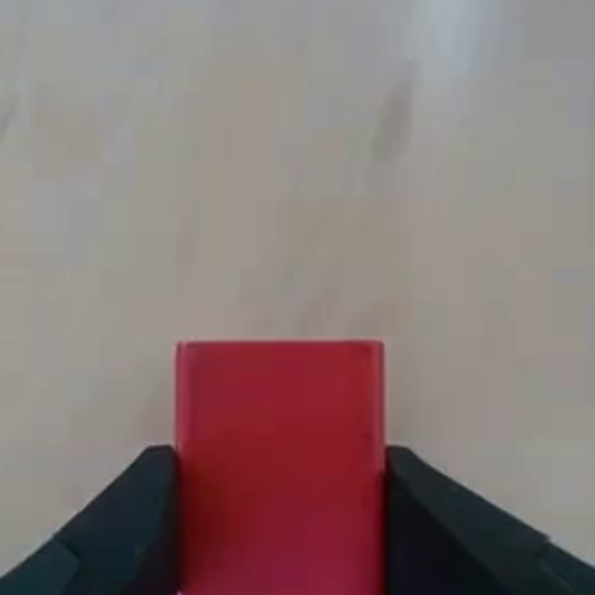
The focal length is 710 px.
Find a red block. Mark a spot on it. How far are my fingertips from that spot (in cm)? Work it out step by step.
Where the fingertips would meet: pixel (272, 496), depth ≈ 10.9 cm
Red block: pixel (279, 511), depth ≈ 9.3 cm
Ahead = object depth - fingertip depth = 9.3 - 10.9 = -1.6 cm
Right of the fingertips ≈ -0.1 cm
Down from the fingertips ≈ -0.1 cm
Total distance = sqrt(ahead^2 + right^2 + down^2) = sqrt((-1.6)^2 + (-0.1)^2 + (-0.1)^2) = 1.6 cm
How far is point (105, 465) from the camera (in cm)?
12.6
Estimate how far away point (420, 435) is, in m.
0.126
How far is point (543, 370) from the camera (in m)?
0.130
